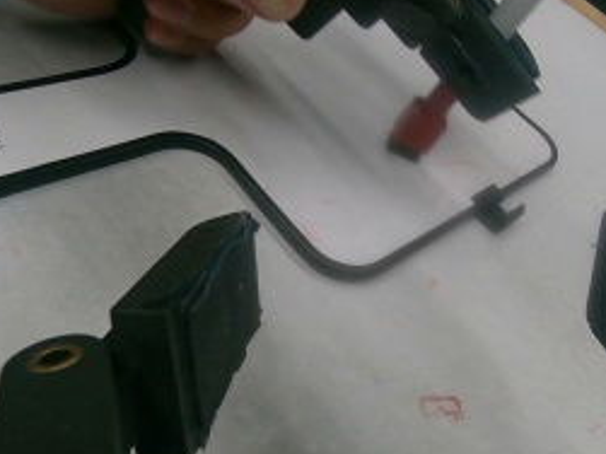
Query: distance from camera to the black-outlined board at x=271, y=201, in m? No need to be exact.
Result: 0.19 meters
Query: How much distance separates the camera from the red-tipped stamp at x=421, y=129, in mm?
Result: 203 millimeters
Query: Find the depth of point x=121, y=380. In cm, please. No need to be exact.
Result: 7 centimeters
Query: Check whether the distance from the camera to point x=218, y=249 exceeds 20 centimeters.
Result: no
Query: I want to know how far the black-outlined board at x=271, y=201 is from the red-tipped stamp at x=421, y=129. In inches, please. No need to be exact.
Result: 3 inches
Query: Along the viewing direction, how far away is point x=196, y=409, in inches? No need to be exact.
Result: 3 inches
